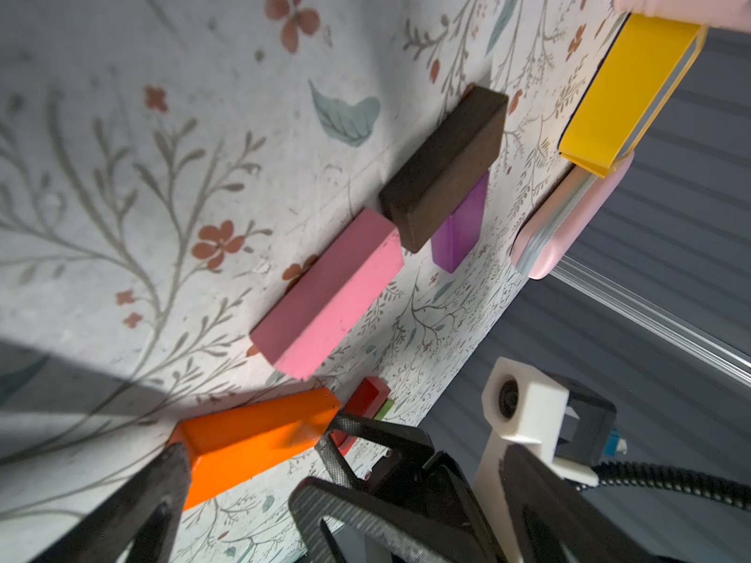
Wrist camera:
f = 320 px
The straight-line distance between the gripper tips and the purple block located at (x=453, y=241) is 11.1cm.
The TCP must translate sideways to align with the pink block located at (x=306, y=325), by 1.4cm left.
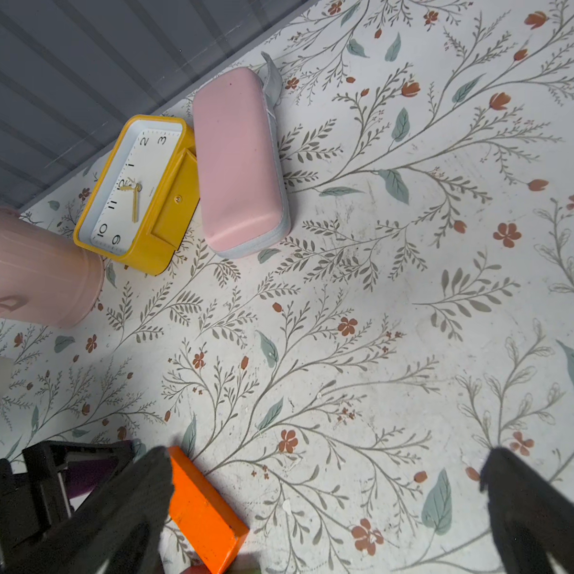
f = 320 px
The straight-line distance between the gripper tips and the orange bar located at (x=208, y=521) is 19.3cm.
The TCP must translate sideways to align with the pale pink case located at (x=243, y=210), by 7.4cm left.
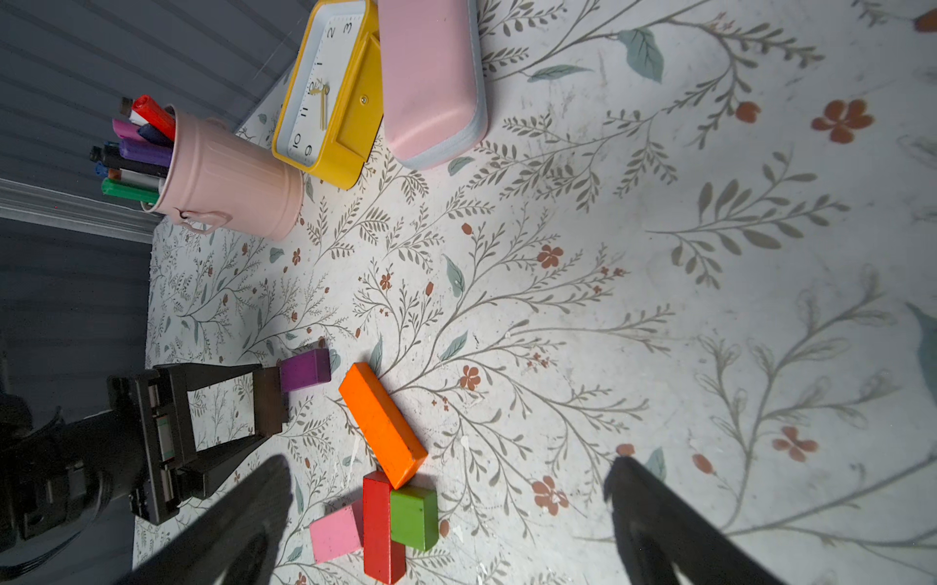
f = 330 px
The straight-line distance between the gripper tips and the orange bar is 15.5cm.
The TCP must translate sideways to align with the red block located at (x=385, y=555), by 4.8cm left.
